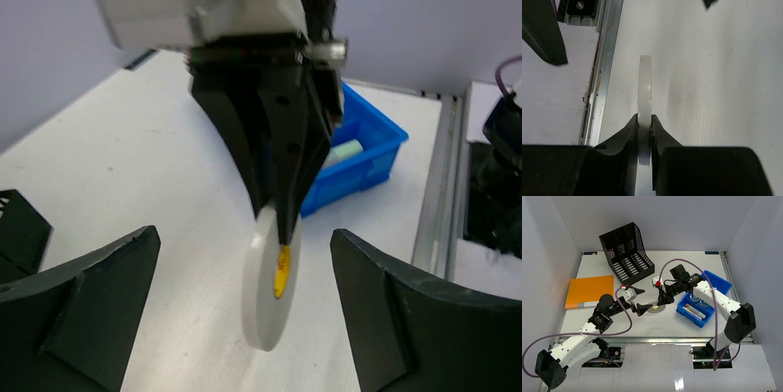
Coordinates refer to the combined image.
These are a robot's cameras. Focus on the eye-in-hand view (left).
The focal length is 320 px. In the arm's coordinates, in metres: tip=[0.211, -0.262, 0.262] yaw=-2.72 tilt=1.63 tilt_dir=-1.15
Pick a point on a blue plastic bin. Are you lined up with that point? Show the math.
Blue plastic bin: at (371, 155)
Going straight down, the gripper lands at: (250, 284)
Gap right in the image ≈ 0.149 m
Gap up in the image ≈ 0.239 m
Image right, in the arm's axes = (cos(yaw), sin(yaw)) = (cos(-2.72), sin(-2.72)) = (-0.912, -0.409)
Image up, in the arm's axes = (-sin(yaw), cos(yaw)) = (0.409, -0.912)
Move = gap right × image right + gap up × image up = 0.149 × (-0.912, -0.409) + 0.239 × (0.409, -0.912) = (-0.038, -0.279) m
New position = tip + move = (0.211, -0.262) + (-0.038, -0.279) = (0.173, -0.541) m
Distance to move = √((-0.038)² + (-0.279)²) = 0.282 m
Lined up (within 0.02 m)? 0.282 ≥ 0.02, so no
